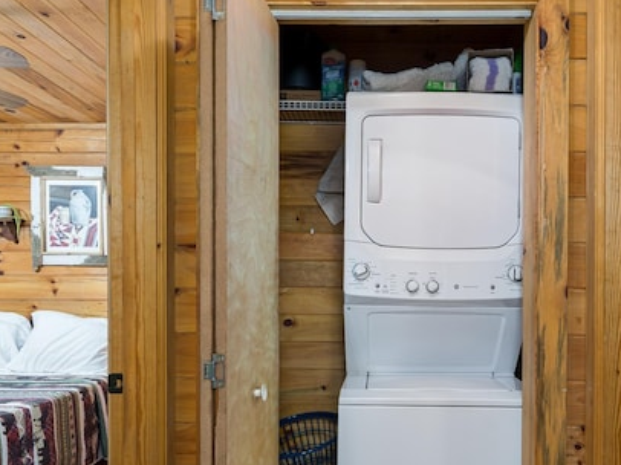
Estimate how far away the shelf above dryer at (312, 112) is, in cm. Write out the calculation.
Endpoints: (278, 110), (345, 110)
True span ≈ 25.7 cm
Span in pixels = 345 - 278 = 67 px
Focal length ≈ 560 px
Distance = focal length * true span / span in pixels = 560 * 25.7 / 67 = 214.8 cm
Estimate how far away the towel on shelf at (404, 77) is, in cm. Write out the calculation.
Endpoints: (363, 83), (455, 74)
True span ≈ 34.3 cm
Span in pixels = sqrt((455 - 363)^2 + (83 - 74)^2) = 92 px
Distance = focal length * true span / span in pixels = 560 * 34.3 / 92 = 208.8 cm
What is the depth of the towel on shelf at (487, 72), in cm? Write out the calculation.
Endpoints: (469, 74), (512, 74)
True span ≈ 15.7 cm
Span in pixels = 512 - 469 = 43 px
Distance = focal length * true span / span in pixels = 560 * 15.7 / 43 = 204.5 cm
